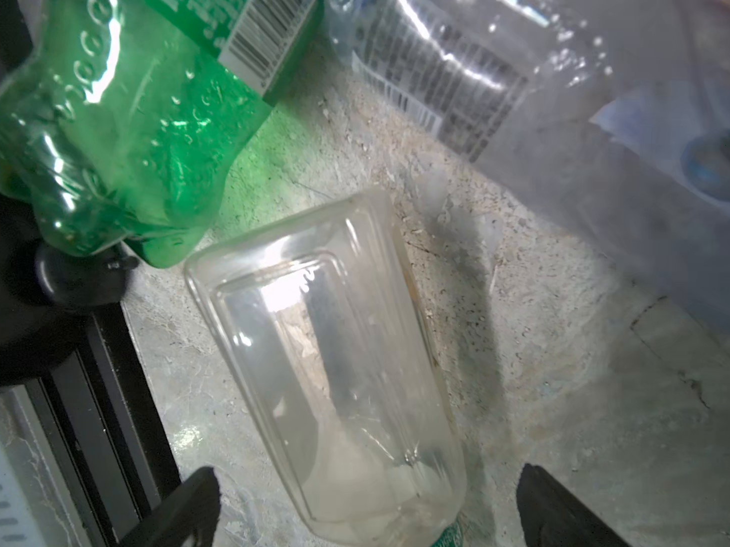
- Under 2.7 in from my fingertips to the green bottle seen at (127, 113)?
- No.
